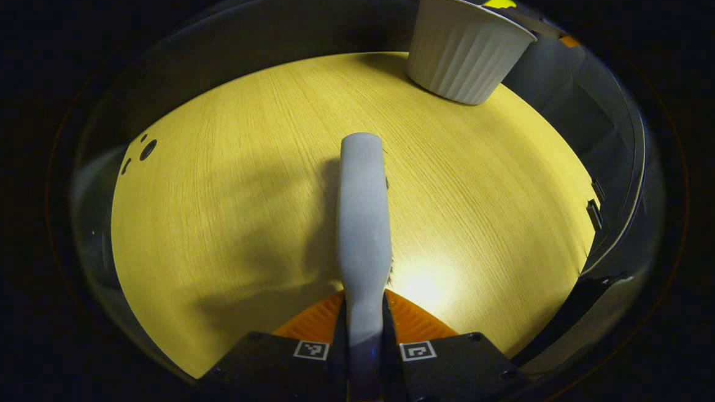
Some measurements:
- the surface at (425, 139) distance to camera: 202 millimetres.
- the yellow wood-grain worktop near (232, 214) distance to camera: 149 millimetres.
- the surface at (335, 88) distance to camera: 229 millimetres.
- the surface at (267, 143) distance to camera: 178 millimetres.
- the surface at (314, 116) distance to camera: 200 millimetres.
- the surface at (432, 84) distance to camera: 233 millimetres.
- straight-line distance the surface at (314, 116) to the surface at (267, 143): 64 millimetres.
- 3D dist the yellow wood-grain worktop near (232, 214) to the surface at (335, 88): 221 millimetres.
